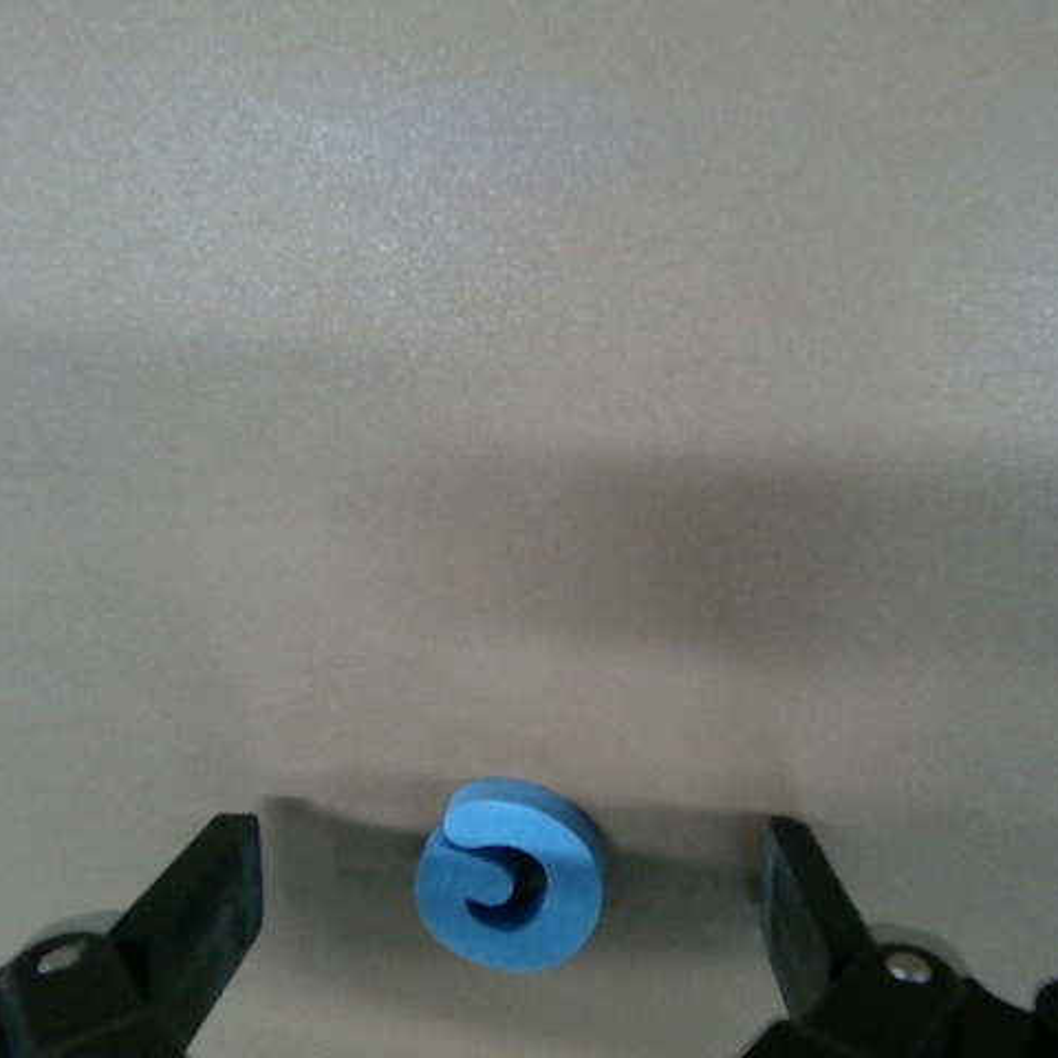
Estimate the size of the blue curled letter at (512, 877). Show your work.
Physical span ≈ 3.4 cm
Endpoints: (483, 967), (542, 789)
Apparent span = √((542 - 483)² + (967 - 789)²) = 188 px
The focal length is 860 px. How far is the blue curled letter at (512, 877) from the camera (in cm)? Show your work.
Depth = focal length × physical span / apparent span = 860 × 3.4 / 188 = 15.6 cm
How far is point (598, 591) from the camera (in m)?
0.140
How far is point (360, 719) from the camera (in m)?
0.148
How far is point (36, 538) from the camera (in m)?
0.147
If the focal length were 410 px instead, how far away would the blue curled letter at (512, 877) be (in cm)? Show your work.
Depth = focal length × physical span / apparent span = 410 × 3.4 / 188 = 7.4 cm
